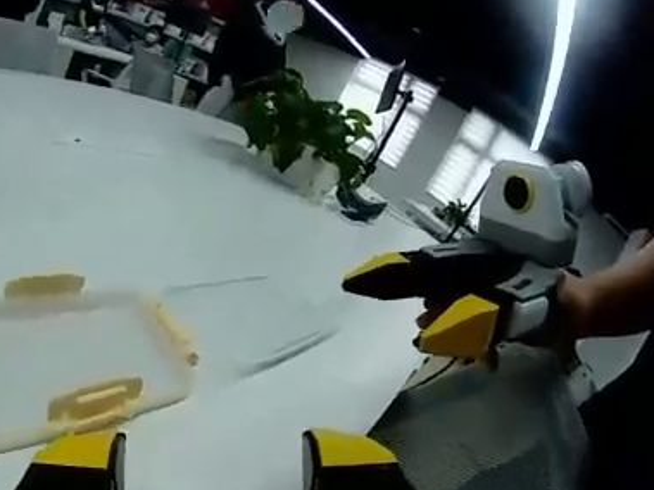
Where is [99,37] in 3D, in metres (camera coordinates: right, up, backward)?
(-2.828, 2.916, -3.646)

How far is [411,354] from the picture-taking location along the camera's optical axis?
1.642 ft

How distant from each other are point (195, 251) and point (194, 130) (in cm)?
71.5

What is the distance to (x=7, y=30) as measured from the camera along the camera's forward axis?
0.617 metres

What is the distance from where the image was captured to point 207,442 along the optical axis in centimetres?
19.8

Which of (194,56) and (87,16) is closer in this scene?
(87,16)

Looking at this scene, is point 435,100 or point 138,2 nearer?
point 138,2

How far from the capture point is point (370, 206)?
1146 millimetres

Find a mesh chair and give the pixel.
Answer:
[471, 433]

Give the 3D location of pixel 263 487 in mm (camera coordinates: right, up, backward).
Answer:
(-31, -152, -192)

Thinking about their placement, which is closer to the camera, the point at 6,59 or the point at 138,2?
the point at 6,59

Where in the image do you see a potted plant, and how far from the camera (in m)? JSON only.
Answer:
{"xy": [301, 121], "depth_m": 0.871}

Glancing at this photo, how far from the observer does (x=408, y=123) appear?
5.792m

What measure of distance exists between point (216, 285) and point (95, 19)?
5242 mm

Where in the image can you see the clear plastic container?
(42, 371)

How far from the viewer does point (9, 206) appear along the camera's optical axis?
0.254 m

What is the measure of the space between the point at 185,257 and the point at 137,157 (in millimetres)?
291

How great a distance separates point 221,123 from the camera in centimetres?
134.6

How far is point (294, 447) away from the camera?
0.237m

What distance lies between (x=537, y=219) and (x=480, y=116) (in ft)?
19.513
